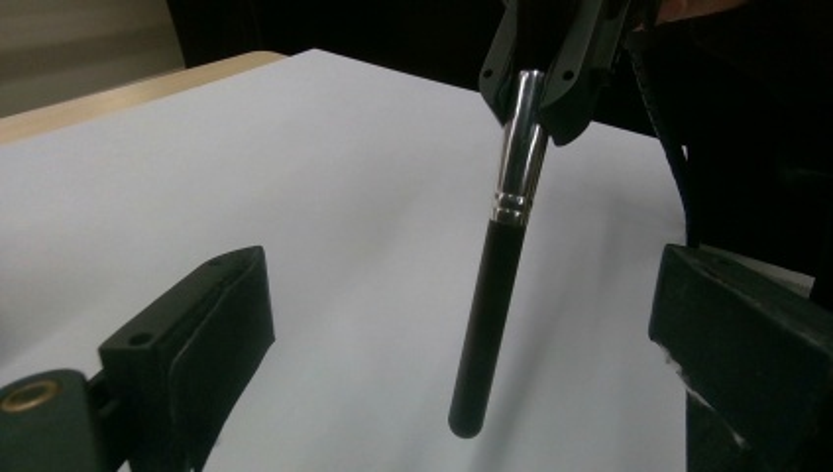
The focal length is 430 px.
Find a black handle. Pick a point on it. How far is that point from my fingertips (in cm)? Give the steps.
Where the fingertips would meet: pixel (452, 264), depth ≈ 11.4 cm
Black handle: pixel (503, 236), depth ≈ 12.7 cm
Forward = object depth - fingertip depth = 12.7 - 11.4 = 1.3 cm
Right of the fingertips ≈ 1.6 cm
Down from the fingertips ≈ -0.7 cm
Distance = √(forward² + right² + down²) = √(1.3² + 1.6² + (-0.7)²) = 2.2 cm
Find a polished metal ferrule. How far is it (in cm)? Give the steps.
Pixel: (525, 136)
Opposite edges: (512, 225), (536, 71)
Apparent span = √((536 - 512)² + (225 - 71)²) = 156 px
True span ≈ 4.5 cm
Depth = focal length × true span / apparent span = 430 × 4.5 / 156 = 12.4 cm
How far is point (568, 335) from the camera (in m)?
0.24
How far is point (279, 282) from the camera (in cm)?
24.7
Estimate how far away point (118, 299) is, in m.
0.23
